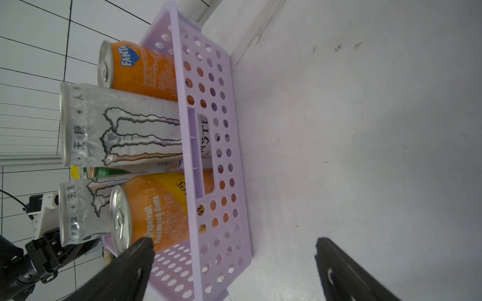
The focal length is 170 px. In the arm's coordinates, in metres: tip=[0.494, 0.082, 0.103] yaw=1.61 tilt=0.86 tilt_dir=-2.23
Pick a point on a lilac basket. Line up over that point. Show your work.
Lilac basket: at (199, 271)
Where the gripper would land: (295, 212)
Gap right in the image ≈ -0.046 m
Gap up in the image ≈ -0.036 m
Image right, in the arm's axes = (cos(yaw), sin(yaw)) = (cos(1.61), sin(1.61)) = (-0.039, 0.999)
Image up, in the arm's axes = (-sin(yaw), cos(yaw)) = (-0.999, -0.039)
Move = gap right × image right + gap up × image up = -0.046 × (-0.039, 0.999) + (-0.036) × (-0.999, -0.039) = (0.038, -0.045) m
Goal = tip + move = (0.494, 0.082) + (0.038, -0.045) = (0.532, 0.037) m
Distance to move = √(0.038² + (-0.045)²) = 0.059 m
Already lined up (within 0.02 m)? 0.059 ≥ 0.02, so no
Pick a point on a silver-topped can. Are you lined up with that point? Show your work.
Silver-topped can: at (119, 128)
Where the gripper would land: (295, 212)
Gap right in the image ≈ -0.084 m
Gap up in the image ≈ 0.067 m
Image right, in the arm's axes = (cos(yaw), sin(yaw)) = (cos(1.61), sin(1.61)) = (-0.039, 0.999)
Image up, in the arm's axes = (-sin(yaw), cos(yaw)) = (-0.999, -0.039)
Move = gap right × image right + gap up × image up = -0.084 × (-0.039, 0.999) + 0.067 × (-0.999, -0.039) = (-0.064, -0.087) m
Goal = tip + move = (0.494, 0.082) + (-0.064, -0.087) = (0.430, -0.005) m
Distance to move = √((-0.064)² + (-0.087)²) = 0.108 m
Lined up (within 0.02 m)? 0.108 ≥ 0.02, so no
